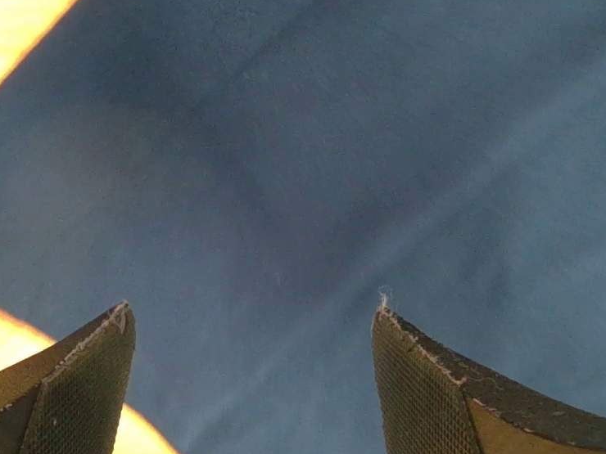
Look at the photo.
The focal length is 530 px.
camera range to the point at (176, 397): 24.4 centimetres
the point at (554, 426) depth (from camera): 7.2 centimetres
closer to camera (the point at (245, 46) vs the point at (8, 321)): the point at (245, 46)
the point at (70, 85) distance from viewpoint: 17.7 centimetres
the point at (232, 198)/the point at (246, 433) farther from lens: the point at (246, 433)
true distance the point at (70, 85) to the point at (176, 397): 14.7 centimetres
